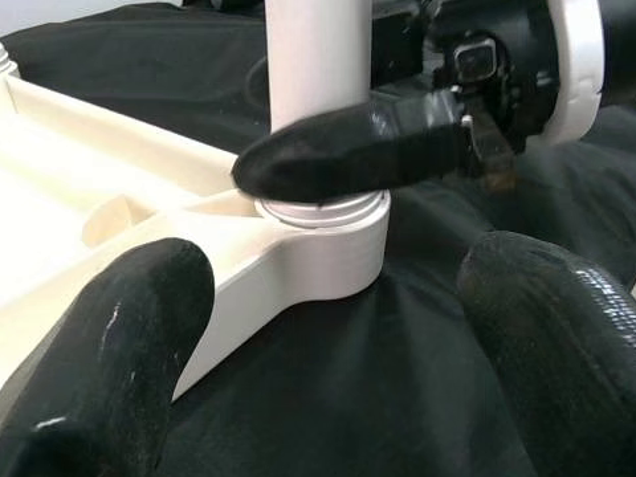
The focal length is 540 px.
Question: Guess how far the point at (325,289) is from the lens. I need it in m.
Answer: 0.206 meters

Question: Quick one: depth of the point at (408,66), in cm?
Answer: 18.9 centimeters

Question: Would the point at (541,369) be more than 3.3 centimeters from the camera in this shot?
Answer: yes

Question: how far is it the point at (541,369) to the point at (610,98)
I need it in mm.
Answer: 134 millimeters

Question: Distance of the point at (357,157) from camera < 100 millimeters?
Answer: no

